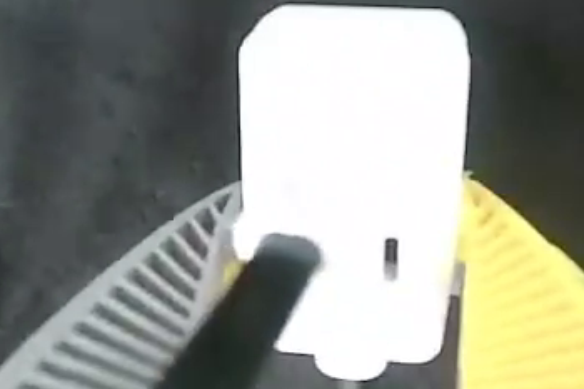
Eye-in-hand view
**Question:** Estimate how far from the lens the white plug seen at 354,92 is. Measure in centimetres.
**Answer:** 10.4 centimetres

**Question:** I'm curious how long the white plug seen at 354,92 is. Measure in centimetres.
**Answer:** 5.4 centimetres

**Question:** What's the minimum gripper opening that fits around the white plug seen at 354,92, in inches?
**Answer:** 1.3 inches

